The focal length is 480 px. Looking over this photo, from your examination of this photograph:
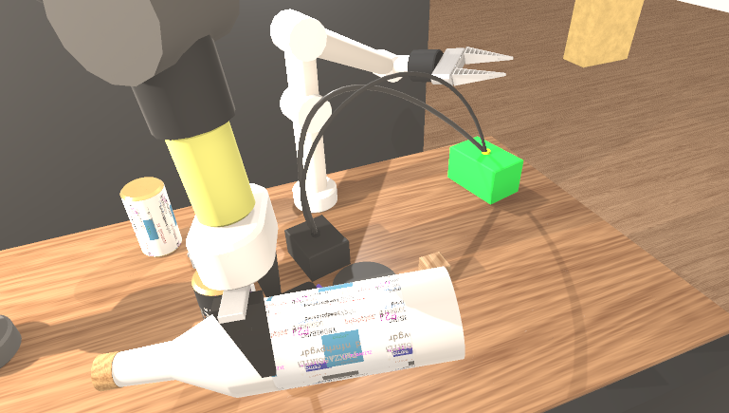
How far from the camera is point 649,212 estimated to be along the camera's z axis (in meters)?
2.021

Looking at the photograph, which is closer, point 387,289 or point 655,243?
point 387,289

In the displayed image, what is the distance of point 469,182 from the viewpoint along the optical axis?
90.5 cm

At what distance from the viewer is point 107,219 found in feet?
4.011

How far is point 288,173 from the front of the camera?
53.09 inches

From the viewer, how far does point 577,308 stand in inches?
26.66

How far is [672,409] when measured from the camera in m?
0.374

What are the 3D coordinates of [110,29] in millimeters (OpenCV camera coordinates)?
(-123, -85, 227)

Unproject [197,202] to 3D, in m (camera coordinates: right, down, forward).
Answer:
(-0.107, -0.002, 0.302)

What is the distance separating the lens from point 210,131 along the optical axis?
0.916 ft

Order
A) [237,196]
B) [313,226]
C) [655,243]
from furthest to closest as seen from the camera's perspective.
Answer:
[655,243] > [313,226] > [237,196]

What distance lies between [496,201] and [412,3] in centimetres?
61.6

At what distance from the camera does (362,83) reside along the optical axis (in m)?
1.281

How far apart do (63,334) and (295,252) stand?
34.4 centimetres

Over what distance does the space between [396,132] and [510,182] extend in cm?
58.5

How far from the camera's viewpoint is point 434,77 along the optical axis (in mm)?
676

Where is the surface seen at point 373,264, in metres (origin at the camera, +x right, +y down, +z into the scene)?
(0.013, 0.092, 0.755)

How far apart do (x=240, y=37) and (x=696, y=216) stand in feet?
6.310

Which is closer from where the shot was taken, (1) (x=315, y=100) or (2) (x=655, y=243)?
(1) (x=315, y=100)

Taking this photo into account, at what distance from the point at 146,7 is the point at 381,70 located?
905 mm

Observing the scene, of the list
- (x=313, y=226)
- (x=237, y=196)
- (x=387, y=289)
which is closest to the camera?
(x=237, y=196)

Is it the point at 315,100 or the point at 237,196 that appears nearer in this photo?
the point at 237,196

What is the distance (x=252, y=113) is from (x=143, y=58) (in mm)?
1011
